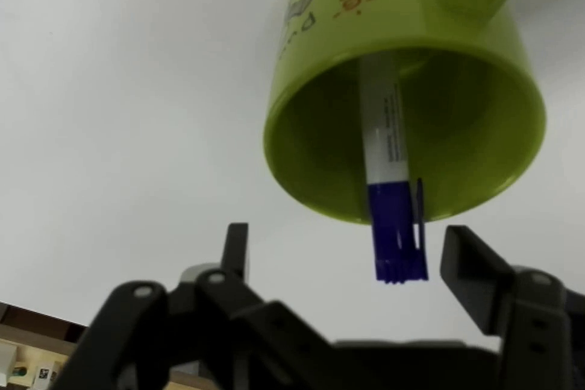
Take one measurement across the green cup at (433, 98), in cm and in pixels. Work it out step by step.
Real size ≈ 8.1 cm
Edge pixels: (270, 98), (541, 98)
Size in the image = 541 - 270 = 271 px
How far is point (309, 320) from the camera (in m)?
0.524
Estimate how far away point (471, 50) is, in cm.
12.4
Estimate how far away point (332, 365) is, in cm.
8.0
